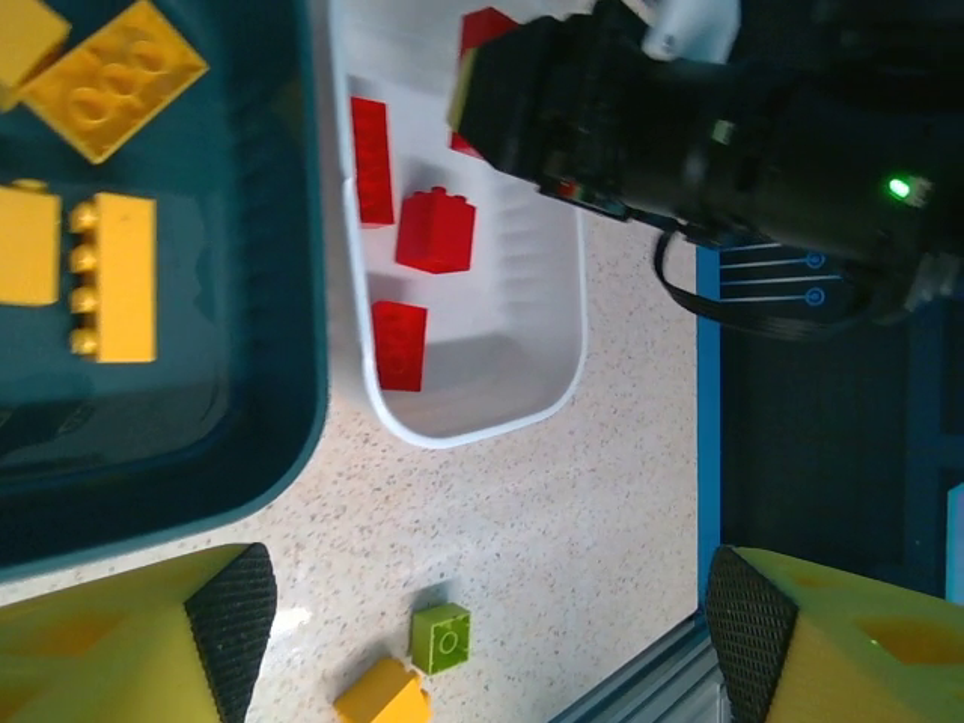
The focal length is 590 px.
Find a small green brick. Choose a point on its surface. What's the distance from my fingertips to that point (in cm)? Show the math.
Where the fingertips would meet: pixel (489, 576), depth ≈ 9.3 cm
Small green brick: pixel (440, 628), depth ≈ 35.8 cm
Ahead = object depth - fingertip depth = 35.8 - 9.3 = 26.5 cm
Right of the fingertips ≈ -2.7 cm
Down from the fingertips ≈ 13.0 cm
Straight-line distance = sqrt(ahead^2 + right^2 + down^2) = sqrt(26.5^2 + (-2.7)^2 + 13.0^2) = 29.6 cm
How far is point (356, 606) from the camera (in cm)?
33.7
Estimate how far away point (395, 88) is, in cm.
34.0
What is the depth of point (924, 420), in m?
0.52
